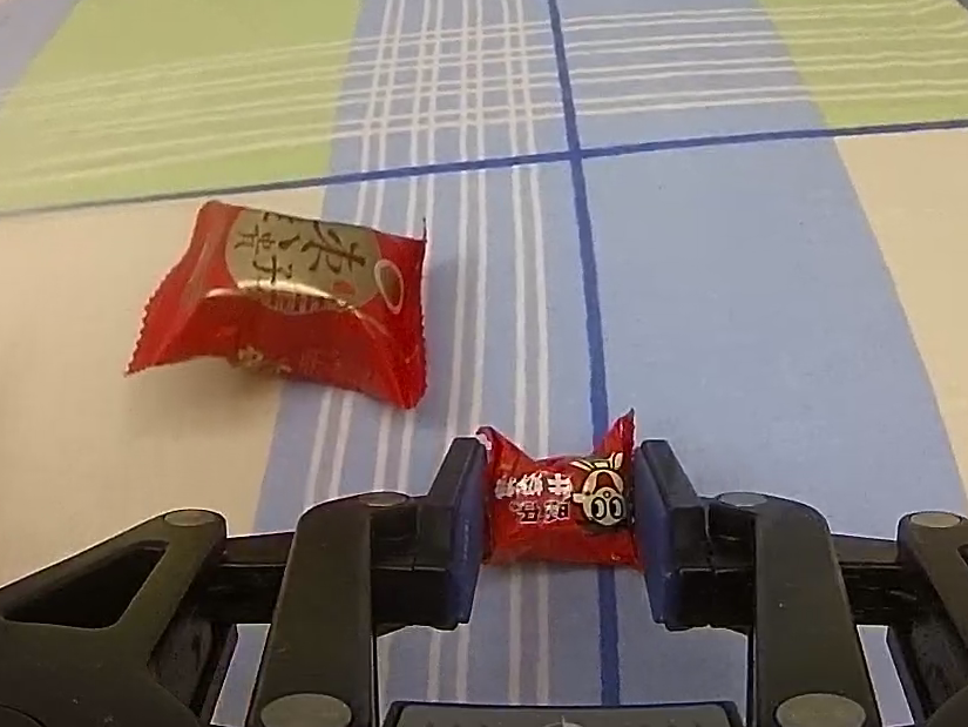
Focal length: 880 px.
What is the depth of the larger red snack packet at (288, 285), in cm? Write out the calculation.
True span ≈ 3.5 cm
Edge pixels: (277, 372), (297, 216)
Apparent span = √((297 − 277)² + (372 − 216)²) = 157 px
Distance from the camera = focal length × true span ÷ apparent span = 880 × 3.5 ÷ 157 = 19.6 cm
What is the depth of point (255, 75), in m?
0.296
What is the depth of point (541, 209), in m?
0.237
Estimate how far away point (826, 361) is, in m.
0.195
